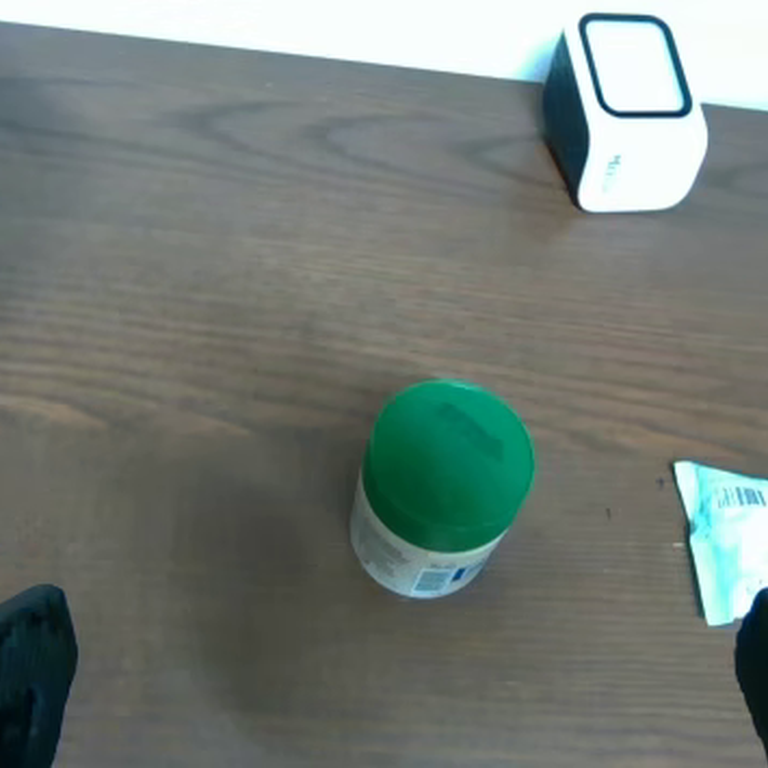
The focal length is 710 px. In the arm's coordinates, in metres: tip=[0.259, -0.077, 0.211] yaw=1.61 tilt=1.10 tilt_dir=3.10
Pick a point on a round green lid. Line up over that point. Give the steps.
Round green lid: at (451, 453)
Where the gripper would land: below the picture
Offset right in the picture ~ 0.041 m
Offset up in the picture ~ 0.108 m
Picture right, in the arm's axes = (cos(yaw), sin(yaw)) = (cos(1.61), sin(1.61)) = (-0.039, 0.999)
Picture up, in the arm's axes = (-sin(yaw), cos(yaw)) = (-0.999, -0.039)
Move = offset right * picture right + offset up * picture up = 0.041 * (-0.039, 0.999) + 0.108 * (-0.999, -0.039) = (-0.109, 0.037) m
Target = tip + move = (0.259, -0.077) + (-0.109, 0.037) = (0.150, -0.040) m
Length of the move = sqrt((-0.109)**2 + 0.037**2) = 0.115 m
Lined up before the move (within 0.02 m)? 0.115 >= 0.02, so no
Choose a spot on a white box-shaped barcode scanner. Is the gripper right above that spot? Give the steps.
White box-shaped barcode scanner: at (624, 115)
Where the gripper would land: below the picture
Offset right in the picture ~ 0.170 m
Offset up in the picture ~ 0.383 m
Picture right, in the arm's axes = (cos(yaw), sin(yaw)) = (cos(1.61), sin(1.61)) = (-0.039, 0.999)
Picture up, in the arm's axes = (-sin(yaw), cos(yaw)) = (-0.999, -0.039)
Move = offset right * picture right + offset up * picture up = 0.170 * (-0.039, 0.999) + 0.383 * (-0.999, -0.039) = (-0.389, 0.155) m
Target = tip + move = (0.259, -0.077) + (-0.389, 0.155) = (-0.130, 0.078) m
Length of the move = sqrt((-0.389)**2 + 0.155**2) = 0.419 m
Lined up (within 0.02 m)? 0.419 >= 0.02, so no
